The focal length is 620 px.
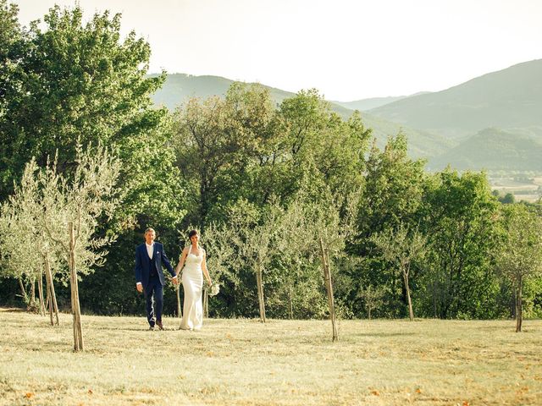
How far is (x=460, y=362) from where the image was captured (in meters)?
14.5

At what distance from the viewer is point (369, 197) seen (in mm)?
53156

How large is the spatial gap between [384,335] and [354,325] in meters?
6.00

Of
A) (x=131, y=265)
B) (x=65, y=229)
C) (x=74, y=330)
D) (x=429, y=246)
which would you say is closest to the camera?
(x=74, y=330)

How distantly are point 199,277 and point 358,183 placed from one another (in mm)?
32538

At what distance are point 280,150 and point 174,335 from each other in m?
32.9

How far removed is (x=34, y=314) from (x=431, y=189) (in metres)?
39.0

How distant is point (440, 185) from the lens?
189 ft

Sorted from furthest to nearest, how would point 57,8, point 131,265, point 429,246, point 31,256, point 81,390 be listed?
point 429,246
point 131,265
point 57,8
point 31,256
point 81,390

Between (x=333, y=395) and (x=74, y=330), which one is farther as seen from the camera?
(x=74, y=330)

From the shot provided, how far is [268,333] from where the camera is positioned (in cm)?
2009

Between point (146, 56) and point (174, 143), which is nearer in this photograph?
point (146, 56)

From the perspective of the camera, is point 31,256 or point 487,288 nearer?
point 31,256

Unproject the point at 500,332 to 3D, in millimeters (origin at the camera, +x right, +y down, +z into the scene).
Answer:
(9452, 5364, 25484)

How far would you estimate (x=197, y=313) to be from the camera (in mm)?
19359

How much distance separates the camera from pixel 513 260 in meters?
28.0

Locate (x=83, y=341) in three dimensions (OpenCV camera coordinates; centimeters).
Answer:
(-479, 353, 1576)

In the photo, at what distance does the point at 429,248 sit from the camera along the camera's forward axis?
56.5 m

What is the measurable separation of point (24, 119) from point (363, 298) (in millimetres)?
31129

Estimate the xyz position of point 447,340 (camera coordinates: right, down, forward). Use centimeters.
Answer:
(566, 441, 1980)

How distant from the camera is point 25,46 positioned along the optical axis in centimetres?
3541

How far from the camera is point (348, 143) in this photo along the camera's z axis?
52.2m

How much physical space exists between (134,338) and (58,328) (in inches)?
156
